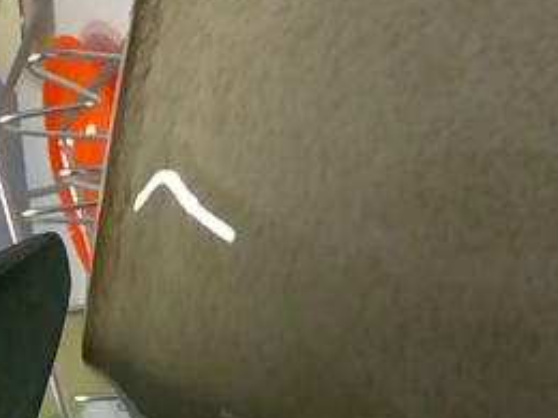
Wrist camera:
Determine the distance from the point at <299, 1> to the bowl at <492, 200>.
1.1 inches
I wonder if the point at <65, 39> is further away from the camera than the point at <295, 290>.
Yes
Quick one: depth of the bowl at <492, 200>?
2.9 inches
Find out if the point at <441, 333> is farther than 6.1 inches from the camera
No
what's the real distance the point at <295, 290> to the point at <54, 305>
3.1 inches
